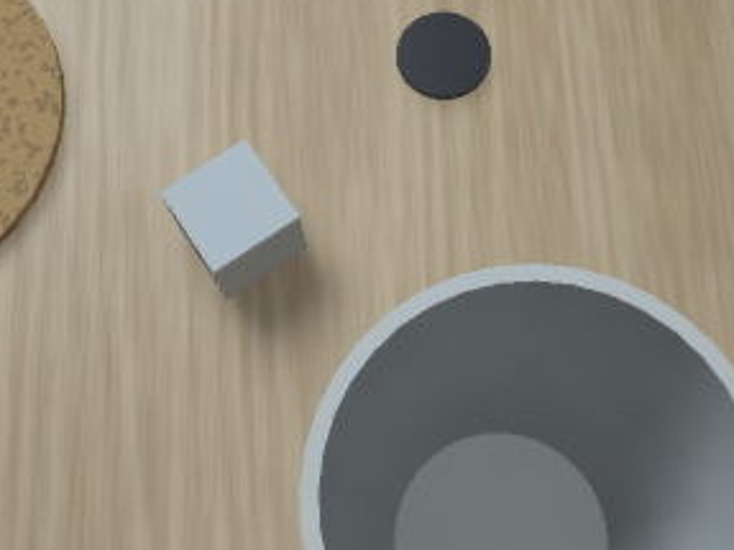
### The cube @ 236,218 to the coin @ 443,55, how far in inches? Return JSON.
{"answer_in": 3.0}

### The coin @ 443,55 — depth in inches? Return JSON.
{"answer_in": 12.6}

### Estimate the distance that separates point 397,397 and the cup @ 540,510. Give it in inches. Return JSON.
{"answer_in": 2.6}

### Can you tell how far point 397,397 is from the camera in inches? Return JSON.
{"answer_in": 9.3}

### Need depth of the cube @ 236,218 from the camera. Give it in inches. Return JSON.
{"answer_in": 11.2}

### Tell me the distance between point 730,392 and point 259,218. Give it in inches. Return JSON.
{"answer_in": 4.8}

